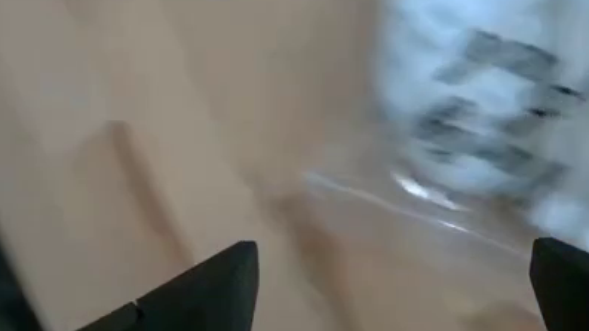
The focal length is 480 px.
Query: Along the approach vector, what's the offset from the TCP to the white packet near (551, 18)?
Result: 3.0 cm
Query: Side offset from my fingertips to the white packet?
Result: Right by 3.8 cm
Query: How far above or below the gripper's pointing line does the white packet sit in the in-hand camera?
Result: Up by 5.0 cm
